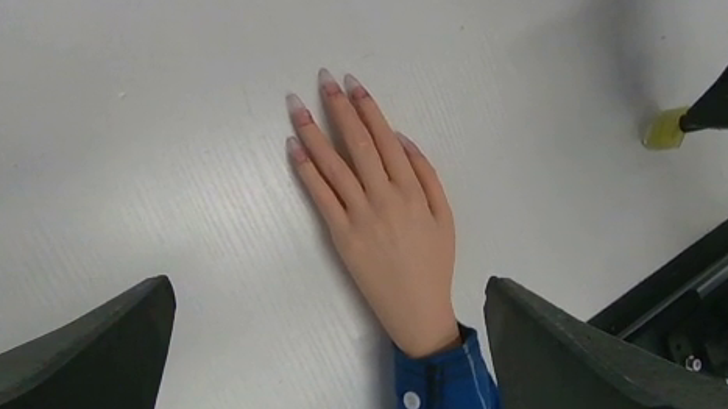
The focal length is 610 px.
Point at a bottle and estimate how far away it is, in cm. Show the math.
Position in the image: (666, 128)
Edge pixels: (664, 111), (664, 150)
Apparent size = 150 - 111 = 39 px
True size ~ 3.4 cm
Distance from the camera = focal length * true size / apparent size = 610 * 3.4 / 39 = 53.2 cm
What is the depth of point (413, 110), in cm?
44.9
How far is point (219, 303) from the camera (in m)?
0.39
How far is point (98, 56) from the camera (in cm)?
37.0
